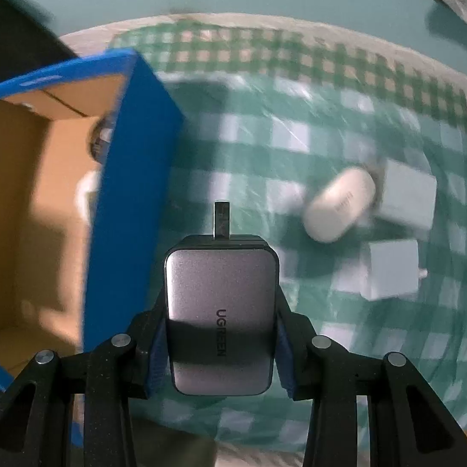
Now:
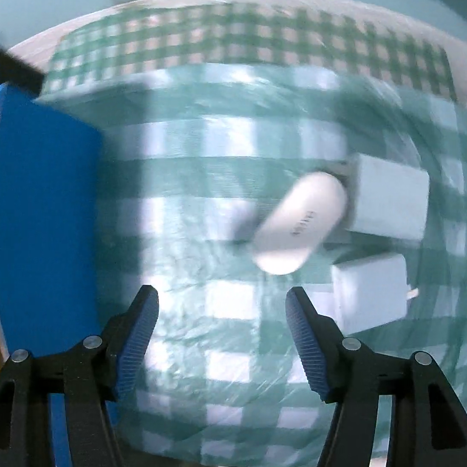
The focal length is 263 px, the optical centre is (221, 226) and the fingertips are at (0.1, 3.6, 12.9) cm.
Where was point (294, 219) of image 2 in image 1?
[336, 198]
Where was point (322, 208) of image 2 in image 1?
[358, 192]
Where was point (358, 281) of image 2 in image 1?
[381, 255]
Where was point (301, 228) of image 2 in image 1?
[342, 206]
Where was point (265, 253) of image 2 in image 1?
[311, 224]
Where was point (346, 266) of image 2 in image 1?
[373, 244]
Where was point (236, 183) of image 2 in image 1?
[293, 171]
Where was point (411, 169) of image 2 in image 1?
[424, 174]
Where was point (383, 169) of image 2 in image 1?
[403, 170]
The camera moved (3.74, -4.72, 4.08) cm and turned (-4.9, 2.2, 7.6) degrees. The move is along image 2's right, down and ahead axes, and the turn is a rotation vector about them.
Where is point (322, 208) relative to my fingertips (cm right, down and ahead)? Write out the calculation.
Same point in image 1: (358, 192)
Lens distortion: too large to triangulate
Depth ≈ 15.4 cm
Right of the camera ≈ 6.3 cm
Down from the camera ≈ -1.1 cm
Offset = (right, down, depth) - fingertips = (6.3, -1.1, 15.4) - (0.1, 3.6, 12.9) = (6.2, -4.7, 2.5) cm
If I closed now, would that point be between the fingertips? no
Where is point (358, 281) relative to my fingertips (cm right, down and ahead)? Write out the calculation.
Same point in image 1: (381, 255)
Lens distortion: too large to triangulate
Depth ≈ 15.2 cm
Right of the camera ≈ 9.0 cm
Down from the camera ≈ 3.6 cm
Offset = (right, down, depth) - fingertips = (9.0, 3.6, 15.2) - (0.1, 3.6, 12.9) = (8.9, 0.0, 2.3) cm
If I closed now, would that point be between the fingertips? no
